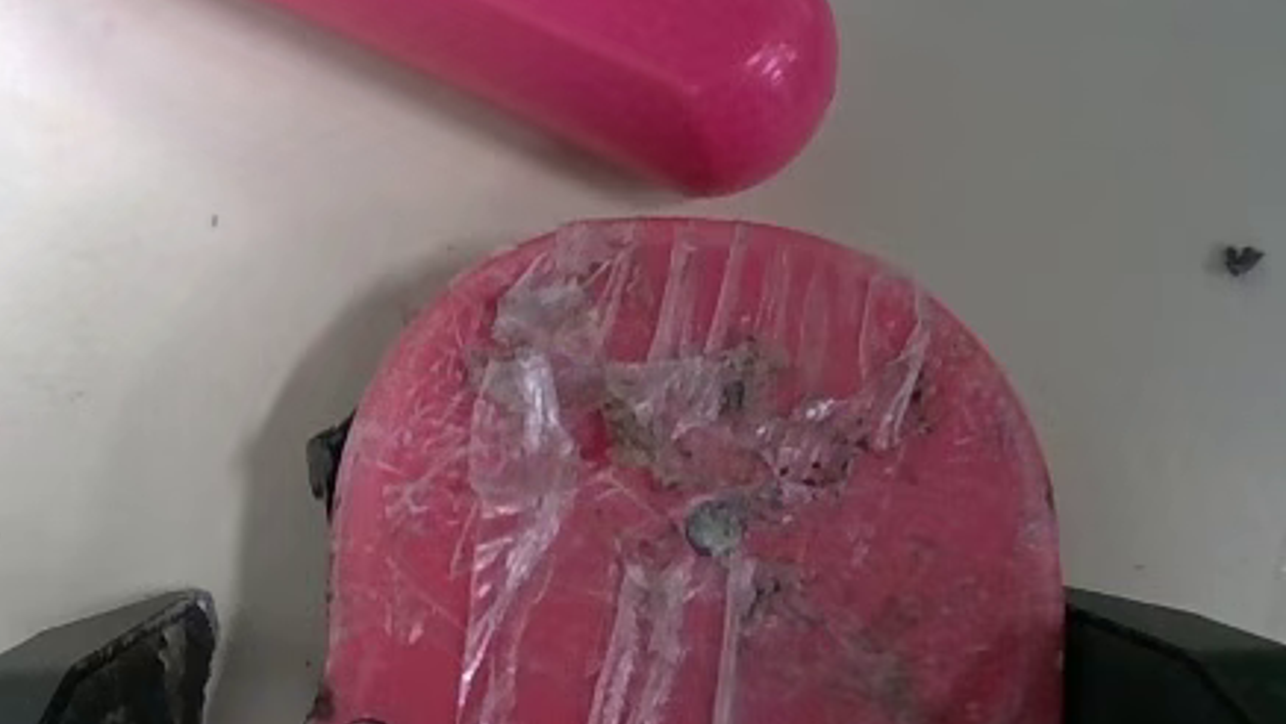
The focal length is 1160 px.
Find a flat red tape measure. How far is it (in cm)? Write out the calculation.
Position in the image: (690, 569)
Edges: (330, 556), (1062, 590)
Span in the image = sqrt((1062 - 330)^2 + (590 - 556)^2) = 733 px
Real span ≈ 5.5 cm
Depth = focal length * real span / span in the image = 1160 * 5.5 / 733 = 8.7 cm
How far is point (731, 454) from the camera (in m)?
0.086
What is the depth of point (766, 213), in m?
0.109
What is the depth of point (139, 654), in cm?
8.3
